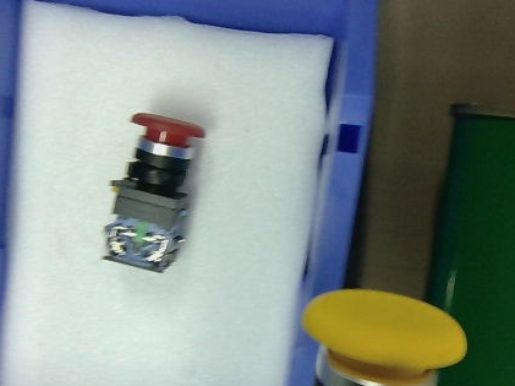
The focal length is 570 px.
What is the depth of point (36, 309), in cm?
33.0
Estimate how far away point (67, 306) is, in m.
0.331
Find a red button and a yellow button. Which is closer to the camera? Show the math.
Red button: at (153, 195), depth ~ 29.6 cm
Yellow button: at (384, 331), depth ~ 14.1 cm
Compare the depths: 14.1 < 29.6
Closer: yellow button
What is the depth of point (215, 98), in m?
0.316
